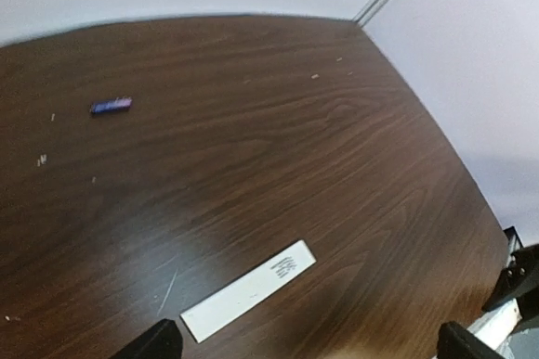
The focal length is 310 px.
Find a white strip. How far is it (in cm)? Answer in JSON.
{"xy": [238, 297], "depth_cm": 26.8}
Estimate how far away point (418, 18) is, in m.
0.702
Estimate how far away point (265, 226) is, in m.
0.322
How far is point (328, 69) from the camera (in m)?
0.537
